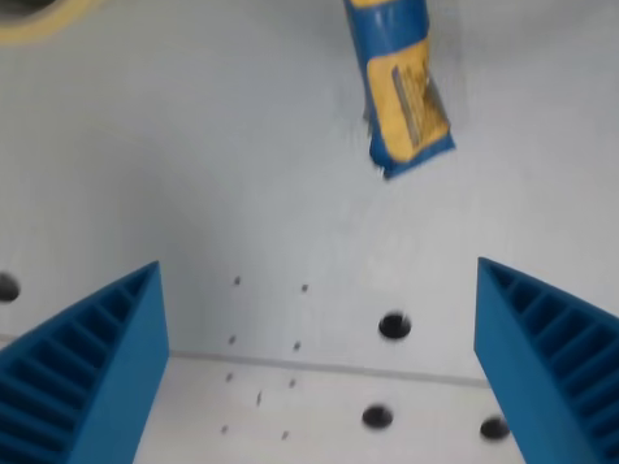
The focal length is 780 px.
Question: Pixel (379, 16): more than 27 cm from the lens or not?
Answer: Yes

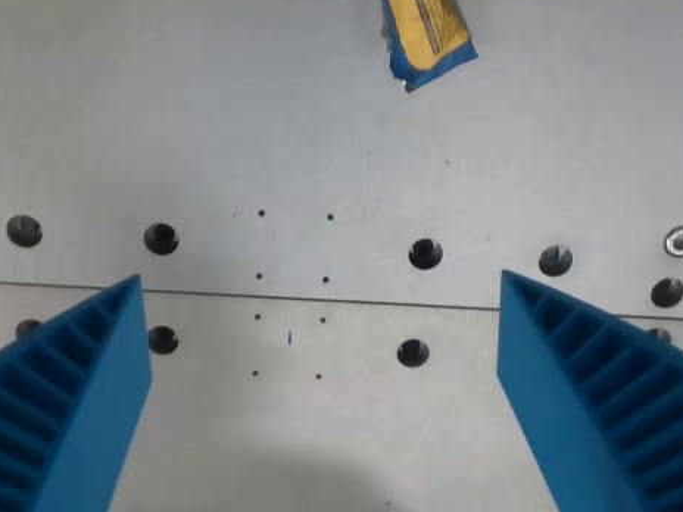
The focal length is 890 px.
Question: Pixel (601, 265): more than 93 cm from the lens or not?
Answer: No

